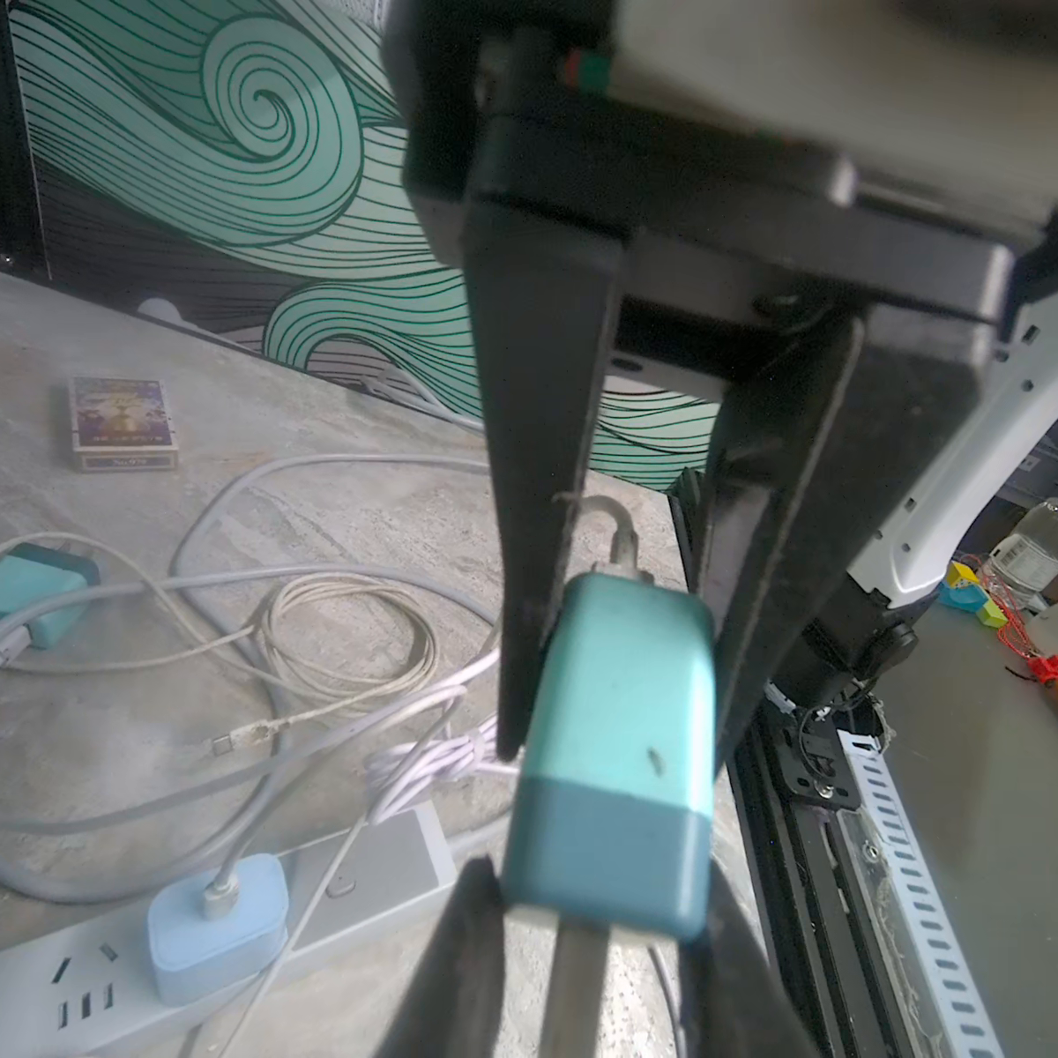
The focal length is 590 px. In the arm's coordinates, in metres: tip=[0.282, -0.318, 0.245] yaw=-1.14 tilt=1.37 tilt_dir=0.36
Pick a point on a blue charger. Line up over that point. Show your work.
Blue charger: at (608, 846)
Going straight down, the gripper lands at: (583, 876)
Error right in the image ≈ -0.003 m
Error up in the image ≈ -0.004 m
Image right, in the arm's axes = (cos(yaw), sin(yaw)) = (cos(-1.14), sin(-1.14)) = (0.418, -0.909)
Image up, in the arm's axes = (-sin(yaw), cos(yaw)) = (0.909, 0.418)
Move = error right × image right + error up × image up = -0.003 × (0.418, -0.909) + (-0.004) × (0.909, 0.418) = (-0.005, 0.001) m
Target = tip + move = (0.282, -0.318) + (-0.005, 0.001) = (0.277, -0.317) m
Length of the move = √((-0.005)² + 0.001²) = 0.005 m
Lined up already (within 0.02 m)? 0.005 < 0.02, so yes
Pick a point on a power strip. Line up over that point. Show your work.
Power strip: at (62, 997)
Going straight down, the gripper lands at: (583, 876)
Error right in the image ≈ -0.128 m
Error up in the image ≈ 0.027 m (as if seen from straight overhead; perspective puts the point's pixel below the landing spot)
Image right, in the arm's axes = (cos(yaw), sin(yaw)) = (cos(-1.14), sin(-1.14)) = (0.418, -0.909)
Image up, in the arm's axes = (-sin(yaw), cos(yaw)) = (0.909, 0.418)
Move = error right × image right + error up × image up = -0.128 × (0.418, -0.909) + 0.027 × (0.909, 0.418) = (-0.029, 0.128) m
Target = tip + move = (0.282, -0.318) + (-0.029, 0.128) = (0.253, -0.190) m
Length of the move = √((-0.029)² + 0.128²) = 0.131 m
Lined up already (within 0.02 m)? 0.131 ≥ 0.02, so no
